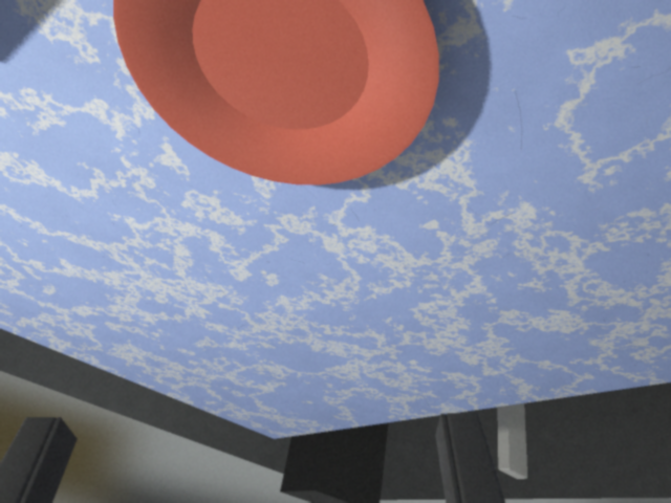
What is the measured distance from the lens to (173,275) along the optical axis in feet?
1.752

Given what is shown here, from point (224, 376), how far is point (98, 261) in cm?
29.8

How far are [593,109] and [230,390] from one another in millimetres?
677

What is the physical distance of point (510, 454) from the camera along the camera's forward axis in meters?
1.958

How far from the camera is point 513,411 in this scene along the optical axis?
2.075 meters

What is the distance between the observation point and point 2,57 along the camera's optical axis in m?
0.333

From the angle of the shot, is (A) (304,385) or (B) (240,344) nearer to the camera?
(B) (240,344)

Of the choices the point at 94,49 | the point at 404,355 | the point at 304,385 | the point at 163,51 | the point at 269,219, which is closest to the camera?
the point at 163,51

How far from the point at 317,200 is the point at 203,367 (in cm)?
44.1

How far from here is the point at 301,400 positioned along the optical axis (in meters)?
0.794

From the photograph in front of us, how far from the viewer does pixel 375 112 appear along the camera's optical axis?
12.12 inches

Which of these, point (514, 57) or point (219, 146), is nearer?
point (514, 57)

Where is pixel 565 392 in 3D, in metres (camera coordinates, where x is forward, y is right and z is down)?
(0.607, 0.273, 0.167)

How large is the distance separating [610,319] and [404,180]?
250 millimetres

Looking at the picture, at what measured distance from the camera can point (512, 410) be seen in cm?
207.2

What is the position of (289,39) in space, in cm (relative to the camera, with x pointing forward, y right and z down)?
(28.3, -2.5, -11.7)

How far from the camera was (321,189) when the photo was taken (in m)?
0.386
